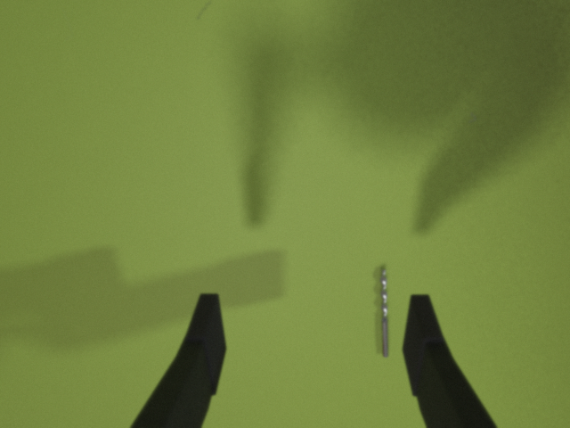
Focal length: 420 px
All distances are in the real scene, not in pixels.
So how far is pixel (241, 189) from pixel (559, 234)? roughly 13.2cm
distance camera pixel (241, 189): roughly 16.9cm
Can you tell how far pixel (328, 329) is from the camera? roughly 20.6cm
